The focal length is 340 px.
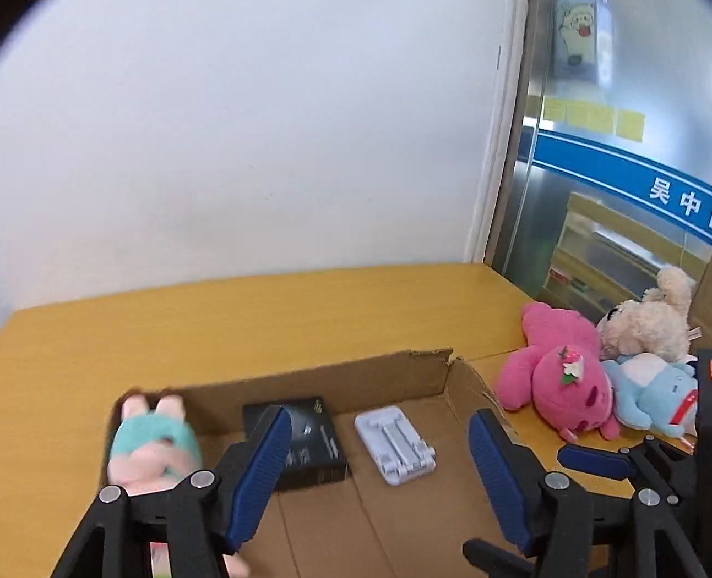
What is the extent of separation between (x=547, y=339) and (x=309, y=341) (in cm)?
40.5

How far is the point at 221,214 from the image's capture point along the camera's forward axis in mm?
679

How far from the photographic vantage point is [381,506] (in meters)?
0.30

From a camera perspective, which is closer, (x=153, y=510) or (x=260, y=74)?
(x=153, y=510)

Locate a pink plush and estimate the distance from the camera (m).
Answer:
(559, 381), 0.386 m

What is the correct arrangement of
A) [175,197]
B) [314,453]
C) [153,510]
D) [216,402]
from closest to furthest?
[153,510], [314,453], [216,402], [175,197]

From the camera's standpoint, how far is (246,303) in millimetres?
658

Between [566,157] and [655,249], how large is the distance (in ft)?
1.09

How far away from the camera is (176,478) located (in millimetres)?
225

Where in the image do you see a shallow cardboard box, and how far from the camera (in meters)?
(377,375), 0.421 meters

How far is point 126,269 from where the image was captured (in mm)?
643

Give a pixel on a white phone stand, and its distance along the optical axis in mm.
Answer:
(395, 444), 356 mm

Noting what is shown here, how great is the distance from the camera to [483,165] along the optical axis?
835 mm

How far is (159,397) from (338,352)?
0.985 ft

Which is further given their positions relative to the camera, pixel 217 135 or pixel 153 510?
pixel 217 135

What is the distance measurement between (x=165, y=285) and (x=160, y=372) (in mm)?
309

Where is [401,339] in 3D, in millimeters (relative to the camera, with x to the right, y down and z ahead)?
(80, 90, 591)

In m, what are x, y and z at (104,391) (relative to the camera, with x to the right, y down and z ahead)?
(-0.392, 0.144, 0.398)

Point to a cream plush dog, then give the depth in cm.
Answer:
[647, 320], 39.0 cm

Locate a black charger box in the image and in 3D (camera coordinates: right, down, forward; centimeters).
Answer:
(306, 450), at (-5.3, 16.5, 31.8)

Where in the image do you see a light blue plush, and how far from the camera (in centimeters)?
(652, 392), 34.8 centimeters

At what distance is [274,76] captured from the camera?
0.57 meters

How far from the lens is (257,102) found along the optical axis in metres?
0.59
